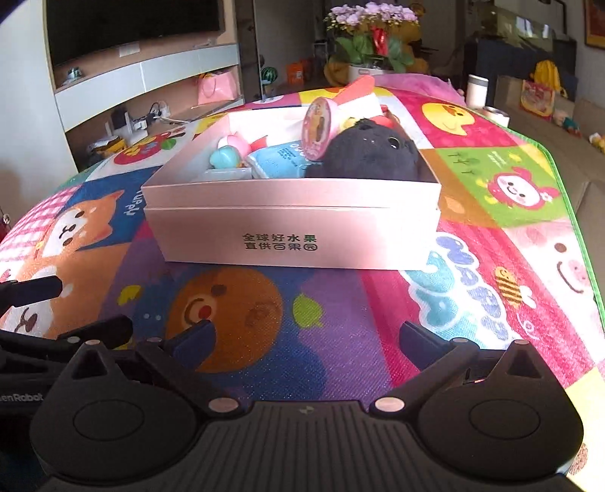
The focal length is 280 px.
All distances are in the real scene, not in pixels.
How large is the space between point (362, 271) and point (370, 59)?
3.916 ft

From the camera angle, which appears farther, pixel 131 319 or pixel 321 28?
pixel 321 28

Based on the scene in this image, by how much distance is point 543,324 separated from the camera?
166mm

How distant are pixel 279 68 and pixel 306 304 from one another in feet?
13.93

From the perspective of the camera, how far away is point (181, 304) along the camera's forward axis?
178 millimetres

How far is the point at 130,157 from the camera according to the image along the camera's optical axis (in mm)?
402

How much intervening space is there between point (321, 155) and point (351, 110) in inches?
3.64

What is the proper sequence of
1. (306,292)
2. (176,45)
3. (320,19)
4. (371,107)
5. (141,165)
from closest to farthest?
(306,292) → (371,107) → (141,165) → (176,45) → (320,19)

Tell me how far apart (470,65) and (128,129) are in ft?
8.34

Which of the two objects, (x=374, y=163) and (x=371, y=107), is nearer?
(x=374, y=163)

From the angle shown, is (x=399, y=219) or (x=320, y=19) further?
(x=320, y=19)

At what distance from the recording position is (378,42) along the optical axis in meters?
0.93

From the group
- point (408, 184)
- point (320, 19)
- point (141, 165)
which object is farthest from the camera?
point (320, 19)

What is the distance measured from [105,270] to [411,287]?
253mm

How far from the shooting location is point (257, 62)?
225.8 centimetres

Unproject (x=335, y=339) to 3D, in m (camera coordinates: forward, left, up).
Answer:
(0.155, -0.016, -0.048)

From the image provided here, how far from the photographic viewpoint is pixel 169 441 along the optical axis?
0.134 ft

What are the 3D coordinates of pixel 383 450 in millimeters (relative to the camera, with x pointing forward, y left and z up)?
(42, -14, -36)

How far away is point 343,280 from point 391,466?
15.1cm

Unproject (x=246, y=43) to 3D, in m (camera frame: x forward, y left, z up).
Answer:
(2.028, 0.554, 1.953)

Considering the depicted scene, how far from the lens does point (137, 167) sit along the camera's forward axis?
0.37 meters

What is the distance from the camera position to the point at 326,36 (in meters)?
4.50

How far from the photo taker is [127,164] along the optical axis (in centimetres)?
38.5
